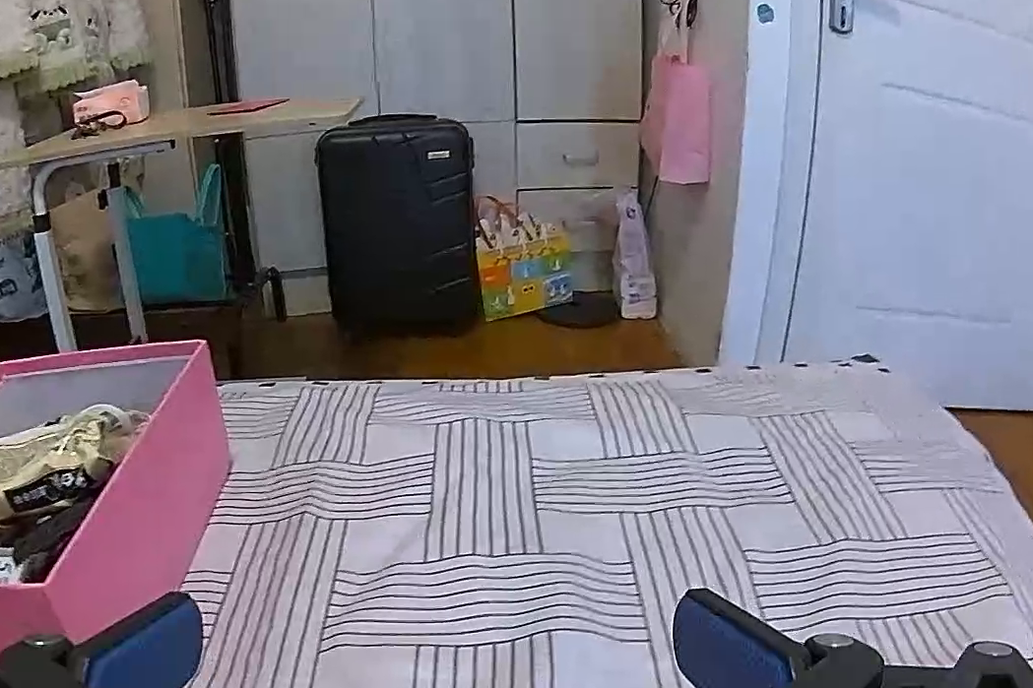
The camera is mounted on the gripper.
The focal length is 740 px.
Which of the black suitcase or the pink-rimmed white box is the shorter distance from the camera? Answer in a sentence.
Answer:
That would be the pink-rimmed white box.
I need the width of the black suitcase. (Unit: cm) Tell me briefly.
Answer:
35.9 centimeters, roughly.
